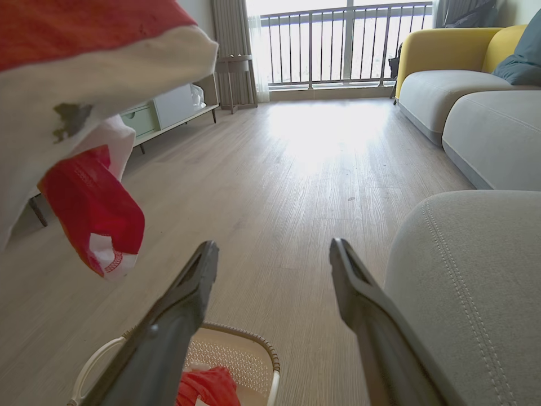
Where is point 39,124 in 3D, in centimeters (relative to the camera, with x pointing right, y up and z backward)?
(-6.7, 2.3, -8.0)

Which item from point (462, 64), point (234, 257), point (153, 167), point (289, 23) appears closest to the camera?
point (234, 257)

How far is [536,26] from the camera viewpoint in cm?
138.2

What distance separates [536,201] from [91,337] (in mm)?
942

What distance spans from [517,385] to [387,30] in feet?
12.298

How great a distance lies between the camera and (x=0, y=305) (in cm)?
81.3

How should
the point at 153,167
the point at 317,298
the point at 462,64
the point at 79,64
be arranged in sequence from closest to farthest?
the point at 79,64 → the point at 317,298 → the point at 153,167 → the point at 462,64

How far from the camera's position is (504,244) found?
0.333 m

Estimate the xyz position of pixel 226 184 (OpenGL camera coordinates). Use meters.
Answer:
(-0.222, 0.095, -1.432)

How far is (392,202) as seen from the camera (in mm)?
1131

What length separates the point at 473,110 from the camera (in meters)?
1.149

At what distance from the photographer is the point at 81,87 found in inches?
3.37

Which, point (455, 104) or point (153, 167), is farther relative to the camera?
point (153, 167)

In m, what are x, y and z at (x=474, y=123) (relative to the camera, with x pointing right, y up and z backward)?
(0.830, 0.322, -1.121)

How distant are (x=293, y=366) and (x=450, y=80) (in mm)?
1829

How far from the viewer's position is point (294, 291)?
0.762 m

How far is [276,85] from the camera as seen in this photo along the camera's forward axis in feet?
11.825

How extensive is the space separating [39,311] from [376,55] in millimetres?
3733

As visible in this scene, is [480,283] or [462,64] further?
[462,64]

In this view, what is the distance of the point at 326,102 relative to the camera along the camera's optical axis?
3173 millimetres

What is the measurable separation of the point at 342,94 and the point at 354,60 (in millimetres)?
463

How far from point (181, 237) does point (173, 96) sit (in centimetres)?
127.9

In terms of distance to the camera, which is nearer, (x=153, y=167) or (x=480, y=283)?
(x=480, y=283)
